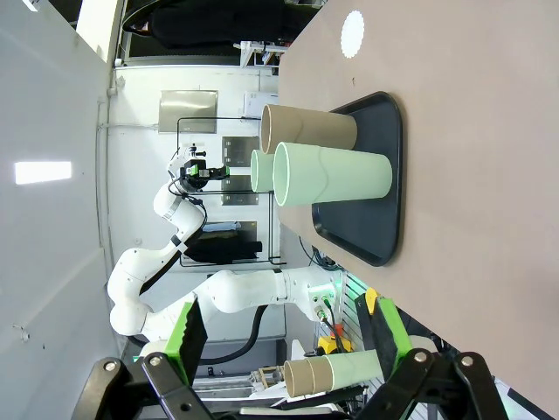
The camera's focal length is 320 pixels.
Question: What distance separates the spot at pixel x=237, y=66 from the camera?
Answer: about 404.4 cm

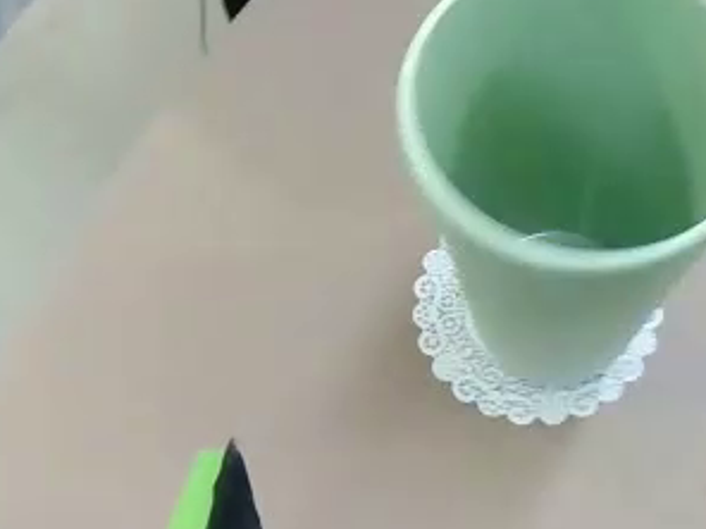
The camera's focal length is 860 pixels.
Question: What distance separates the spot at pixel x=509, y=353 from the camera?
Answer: about 27.1 cm

